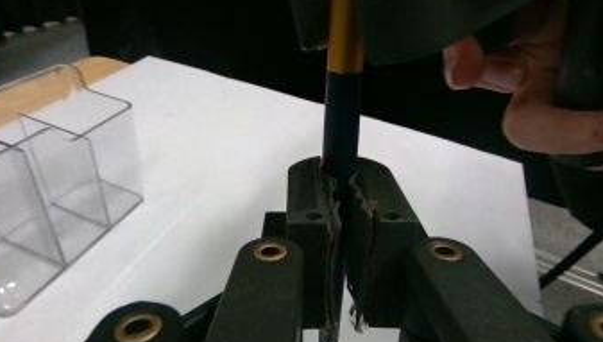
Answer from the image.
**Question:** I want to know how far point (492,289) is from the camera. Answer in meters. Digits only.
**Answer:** 0.062

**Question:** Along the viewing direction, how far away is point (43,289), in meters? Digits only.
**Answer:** 0.243

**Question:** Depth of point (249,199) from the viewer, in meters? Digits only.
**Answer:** 0.337

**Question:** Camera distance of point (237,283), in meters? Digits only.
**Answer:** 0.062

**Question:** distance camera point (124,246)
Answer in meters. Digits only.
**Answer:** 0.279

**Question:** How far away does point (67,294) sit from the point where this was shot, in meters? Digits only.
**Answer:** 0.242

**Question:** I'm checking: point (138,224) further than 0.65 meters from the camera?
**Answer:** No

